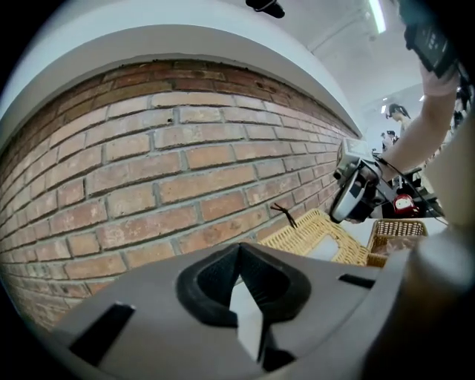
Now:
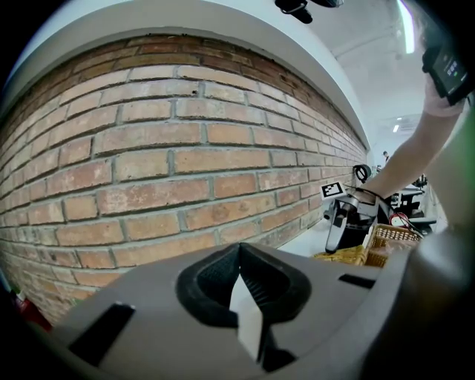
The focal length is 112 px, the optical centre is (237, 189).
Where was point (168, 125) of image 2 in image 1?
[149, 158]
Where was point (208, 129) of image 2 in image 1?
[188, 155]
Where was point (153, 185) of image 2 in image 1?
[144, 218]
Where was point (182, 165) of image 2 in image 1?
[168, 195]
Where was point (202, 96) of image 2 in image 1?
[177, 123]
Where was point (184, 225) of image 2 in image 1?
[179, 251]
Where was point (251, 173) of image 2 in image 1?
[237, 190]
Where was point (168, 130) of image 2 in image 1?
[149, 164]
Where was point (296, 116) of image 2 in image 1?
[278, 121]
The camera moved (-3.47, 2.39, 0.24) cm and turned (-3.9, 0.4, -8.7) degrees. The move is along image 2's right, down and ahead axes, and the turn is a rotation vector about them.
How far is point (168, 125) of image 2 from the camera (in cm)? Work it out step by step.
Match in image 1: (149, 158)
Lens distortion: too large to triangulate
Depth by eye ≈ 18.4 cm
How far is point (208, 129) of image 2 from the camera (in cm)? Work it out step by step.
Match in image 1: (188, 155)
Lens distortion: too large to triangulate
Depth by eye ≈ 22.1 cm
